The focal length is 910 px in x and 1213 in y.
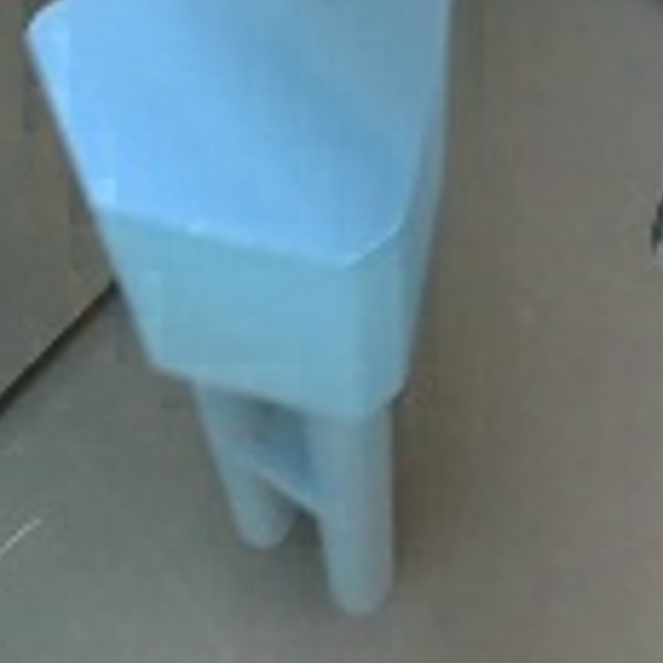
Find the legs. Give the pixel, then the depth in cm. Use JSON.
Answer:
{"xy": [314, 498], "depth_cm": 21.3}

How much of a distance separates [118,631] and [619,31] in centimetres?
23.4

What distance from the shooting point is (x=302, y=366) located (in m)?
0.151

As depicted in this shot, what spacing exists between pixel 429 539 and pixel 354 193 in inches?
5.92

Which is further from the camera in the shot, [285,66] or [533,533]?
[533,533]

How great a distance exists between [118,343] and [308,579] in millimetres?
85

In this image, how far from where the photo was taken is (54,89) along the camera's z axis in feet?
0.466

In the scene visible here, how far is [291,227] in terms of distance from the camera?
130mm

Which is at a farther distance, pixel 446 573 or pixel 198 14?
pixel 446 573

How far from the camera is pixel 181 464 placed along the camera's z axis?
0.920 feet

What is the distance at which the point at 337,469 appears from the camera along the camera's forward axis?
198 millimetres

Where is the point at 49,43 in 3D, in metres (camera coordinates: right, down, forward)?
(-0.045, -0.035, 0.145)

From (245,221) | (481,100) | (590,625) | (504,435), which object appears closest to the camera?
(245,221)

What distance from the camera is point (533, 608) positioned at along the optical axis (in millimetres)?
257

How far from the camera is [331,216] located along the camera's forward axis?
0.130m

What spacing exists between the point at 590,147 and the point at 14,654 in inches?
8.55

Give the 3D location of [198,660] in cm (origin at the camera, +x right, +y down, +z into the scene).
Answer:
(-3.5, 6.6, 26.0)

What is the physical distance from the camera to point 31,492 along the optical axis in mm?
280
